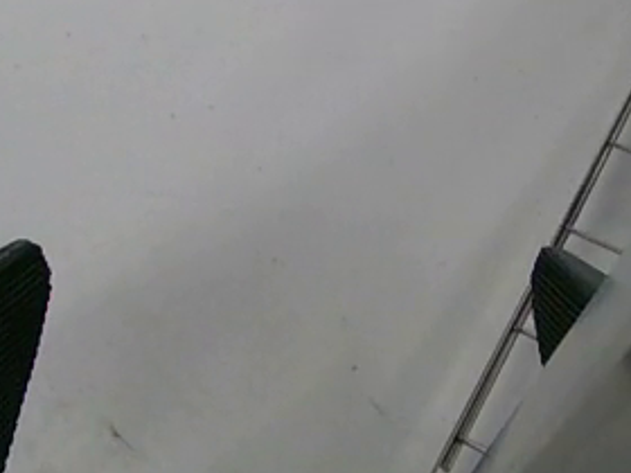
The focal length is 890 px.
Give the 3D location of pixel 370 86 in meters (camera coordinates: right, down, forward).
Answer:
(0.023, -0.062, 0.359)

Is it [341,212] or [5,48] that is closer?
[341,212]

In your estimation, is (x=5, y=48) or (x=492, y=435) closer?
(x=492, y=435)

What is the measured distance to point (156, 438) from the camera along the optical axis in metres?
0.296

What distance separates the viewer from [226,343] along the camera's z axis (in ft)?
1.017

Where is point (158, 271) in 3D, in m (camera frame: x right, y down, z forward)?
(-0.057, 0.012, 0.323)

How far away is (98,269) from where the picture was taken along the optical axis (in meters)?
0.324

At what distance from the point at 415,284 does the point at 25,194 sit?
152 millimetres

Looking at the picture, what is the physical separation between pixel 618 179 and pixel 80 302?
0.206 metres

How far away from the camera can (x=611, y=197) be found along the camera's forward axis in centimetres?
33.3

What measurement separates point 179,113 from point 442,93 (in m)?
0.108

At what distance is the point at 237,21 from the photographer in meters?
0.376

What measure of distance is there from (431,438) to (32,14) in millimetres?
244

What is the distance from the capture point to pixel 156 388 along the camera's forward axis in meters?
0.303

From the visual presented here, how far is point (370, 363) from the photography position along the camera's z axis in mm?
306

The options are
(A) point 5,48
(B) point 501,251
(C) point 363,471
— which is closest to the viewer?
(C) point 363,471

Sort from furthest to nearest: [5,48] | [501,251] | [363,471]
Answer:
1. [5,48]
2. [501,251]
3. [363,471]

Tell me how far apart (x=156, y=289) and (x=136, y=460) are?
6.0 centimetres

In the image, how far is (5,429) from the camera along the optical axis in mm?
134

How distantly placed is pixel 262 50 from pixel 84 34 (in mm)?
77

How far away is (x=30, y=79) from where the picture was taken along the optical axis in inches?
14.28

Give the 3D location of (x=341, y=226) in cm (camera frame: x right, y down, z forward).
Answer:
(1.0, -0.4, 33.0)
